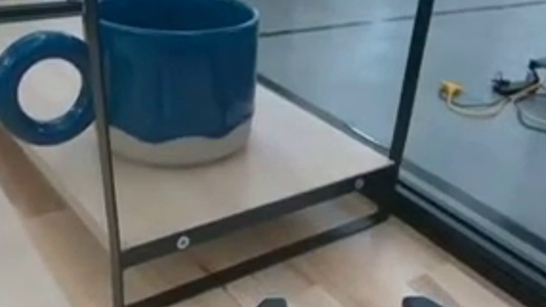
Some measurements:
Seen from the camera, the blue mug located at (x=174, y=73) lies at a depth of 0.36 metres.
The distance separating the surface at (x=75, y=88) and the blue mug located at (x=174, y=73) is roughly 0.16 metres.
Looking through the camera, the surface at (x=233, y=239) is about 0.40 metres away.
